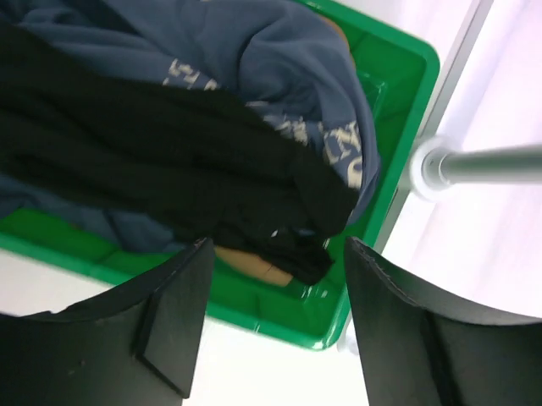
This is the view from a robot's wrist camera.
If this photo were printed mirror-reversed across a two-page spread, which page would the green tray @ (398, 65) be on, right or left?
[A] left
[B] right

[A]

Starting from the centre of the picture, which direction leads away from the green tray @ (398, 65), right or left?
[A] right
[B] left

[B]

